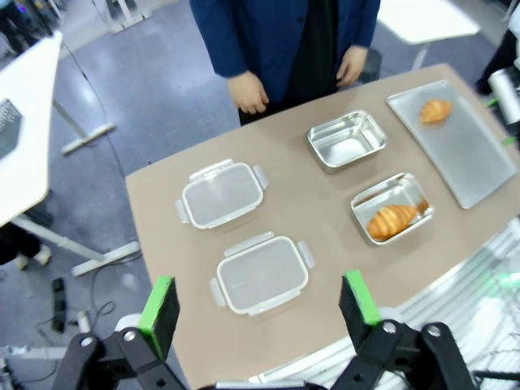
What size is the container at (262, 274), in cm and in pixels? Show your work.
Real size ≈ 23.9 cm
Opposite edges: (213, 294), (309, 252)
Apparent size = √((309 − 213)² + (294 − 252)²) = 105 px
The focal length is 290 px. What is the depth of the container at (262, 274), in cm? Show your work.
Distance = focal length × real size ÷ apparent size = 290 × 23.9 ÷ 105 = 66.0 cm
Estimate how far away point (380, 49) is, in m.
2.17
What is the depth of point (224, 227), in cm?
69.5
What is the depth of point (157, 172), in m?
0.77
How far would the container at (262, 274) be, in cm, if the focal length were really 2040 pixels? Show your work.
Distance = focal length × real size ÷ apparent size = 2040 × 23.9 ÷ 105 = 464.3 cm
